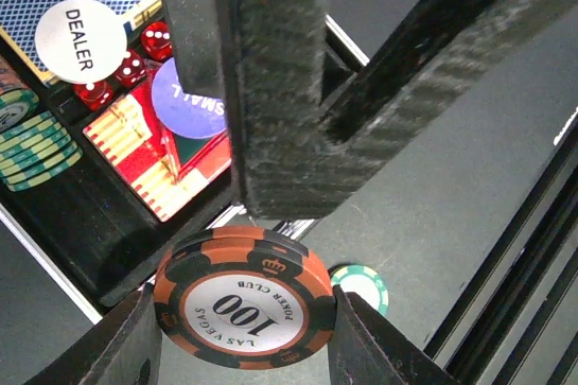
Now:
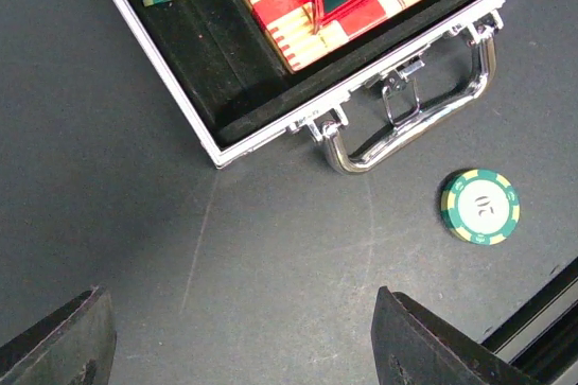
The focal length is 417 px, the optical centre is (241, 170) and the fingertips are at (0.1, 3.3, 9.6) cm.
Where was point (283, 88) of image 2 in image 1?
[156, 238]
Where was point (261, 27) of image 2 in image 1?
[126, 184]
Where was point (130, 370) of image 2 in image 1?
out of view
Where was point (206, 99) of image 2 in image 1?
[85, 261]
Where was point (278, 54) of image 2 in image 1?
[146, 207]
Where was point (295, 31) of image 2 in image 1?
[157, 184]
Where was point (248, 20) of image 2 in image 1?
[113, 179]
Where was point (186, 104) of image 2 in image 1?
[62, 283]
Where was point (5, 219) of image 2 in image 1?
out of view
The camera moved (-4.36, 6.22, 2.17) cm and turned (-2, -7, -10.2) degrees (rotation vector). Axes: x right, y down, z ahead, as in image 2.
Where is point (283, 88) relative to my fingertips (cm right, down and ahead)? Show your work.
Match in image 1: (156, 238)
Lens distortion: small
Corrected for the turn = (156, 238) rotated by (2, 7, 10.2) degrees = (199, 211)
Shift in y = 211 − 88 = 123 px
Pixels from centre = 211 − 170 = 41 px
Depth = (focal length × move down − pixels from centre × move ahead) / shift = (417 × 6.22 − 41 × 2.17) / 123 = (2593.74 − 88.97) / 123 = 2504.77 / 123 = 20.4 cm
Right of the camera = (x − centre x) × depth / focal length = (283 − 241) × 20.4 / 417 = 2.1 cm
Down from the camera = (y − centre y) × depth / focal length = (88 − 170) × 20.4 / 417 = -4.0 cm
From the fingertips = (right, down, depth) − fingertips = (2.1, -4.0, 20.4) − (0.1, 3.3, 9.6) = (2.0, -7.3, 10.8) cm
Between the fingers? no
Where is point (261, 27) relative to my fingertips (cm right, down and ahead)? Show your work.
Match in image 1: (126, 184)
Lens distortion: small
Corrected for the turn = (126, 184) rotated by (2, 7, 10.2) degrees = (180, 154)
Shift in y = 154 − 27 = 127 px
Pixels from centre = 154 − 170 = -16 px
Depth = (focal length × move down − pixels from centre × move ahead) / shift = (417 × 6.22 − (-16) × 2.17) / 127 = (2593.74 − (-34.72)) / 127 = 2628.46 / 127 = 20.7 cm
Right of the camera = (x − centre x) × depth / focal length = (261 − 241) × 20.7 / 417 = 1.0 cm
Down from the camera = (y − centre y) × depth / focal length = (27 − 170) × 20.7 / 417 = -7.1 cm
From the fingertips = (right, down, depth) − fingertips = (1.0, -7.1, 20.7) − (0.1, 3.3, 9.6) = (0.9, -10.4, 11.1) cm
Between the fingers? no
